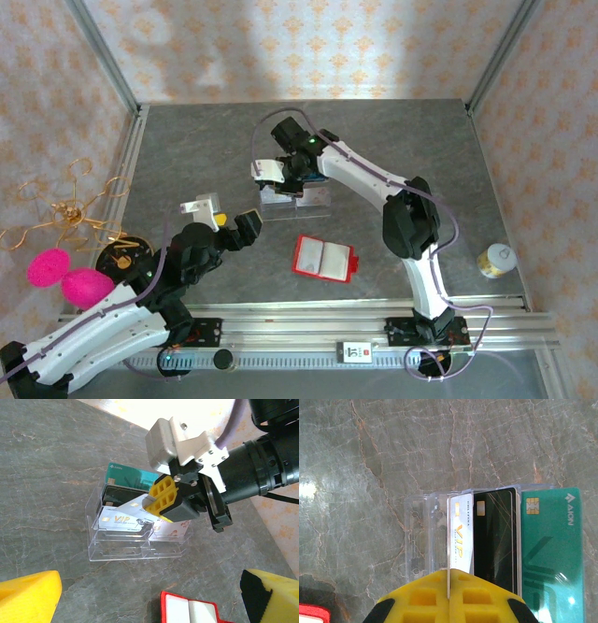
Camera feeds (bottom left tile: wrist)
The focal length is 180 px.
the pale silvery credit card located at column 133, row 505 offset from the gripper tips along pointing direction (centimeters) ... 18.0
side offset from the fingertips to the pale silvery credit card located at column 133, row 505 (centimeters; count right as positive) ... -2.5
